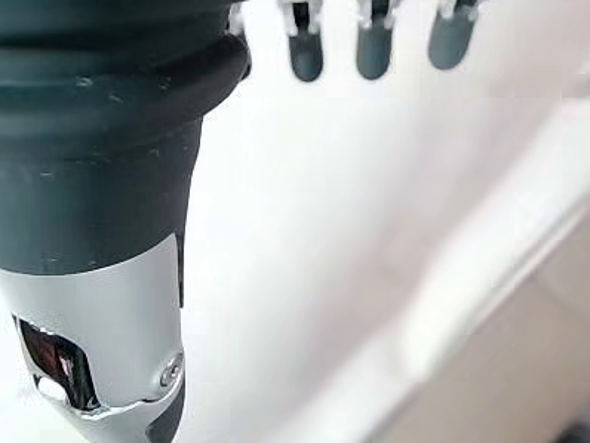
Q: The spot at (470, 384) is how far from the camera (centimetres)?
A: 32.1 centimetres
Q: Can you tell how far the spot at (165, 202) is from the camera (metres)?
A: 0.064 metres
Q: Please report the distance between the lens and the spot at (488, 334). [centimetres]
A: 32.1 centimetres
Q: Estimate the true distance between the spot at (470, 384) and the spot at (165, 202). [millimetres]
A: 312 millimetres
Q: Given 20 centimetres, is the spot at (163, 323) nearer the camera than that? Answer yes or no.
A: Yes
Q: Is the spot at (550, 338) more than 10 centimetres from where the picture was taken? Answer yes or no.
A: Yes
